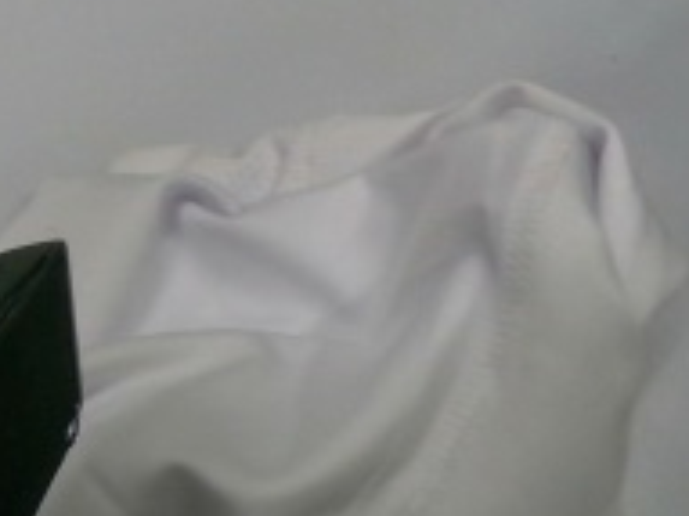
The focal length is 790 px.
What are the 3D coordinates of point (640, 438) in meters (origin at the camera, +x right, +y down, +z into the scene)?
(0.067, 0.041, 0.180)

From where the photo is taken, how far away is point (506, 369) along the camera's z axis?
11.8 cm

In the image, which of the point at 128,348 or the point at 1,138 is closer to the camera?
the point at 128,348

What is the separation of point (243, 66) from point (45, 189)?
73 millimetres

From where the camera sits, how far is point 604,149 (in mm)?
144

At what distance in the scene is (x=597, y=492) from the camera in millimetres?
116

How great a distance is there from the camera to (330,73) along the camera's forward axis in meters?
0.234

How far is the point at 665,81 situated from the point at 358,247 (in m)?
0.144

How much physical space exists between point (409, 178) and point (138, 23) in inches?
4.98

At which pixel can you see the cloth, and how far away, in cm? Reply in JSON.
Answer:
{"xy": [362, 395], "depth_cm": 11.6}

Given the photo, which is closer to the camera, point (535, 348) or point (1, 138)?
point (535, 348)

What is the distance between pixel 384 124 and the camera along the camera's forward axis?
0.182 meters

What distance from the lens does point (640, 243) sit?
0.138 m

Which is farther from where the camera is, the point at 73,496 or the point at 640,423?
the point at 640,423

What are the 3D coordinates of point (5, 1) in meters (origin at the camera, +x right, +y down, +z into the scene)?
(-0.106, -0.080, 0.238)

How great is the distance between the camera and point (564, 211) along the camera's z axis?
5.14 inches

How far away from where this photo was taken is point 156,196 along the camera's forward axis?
6.33 inches

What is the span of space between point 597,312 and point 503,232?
0.062 feet
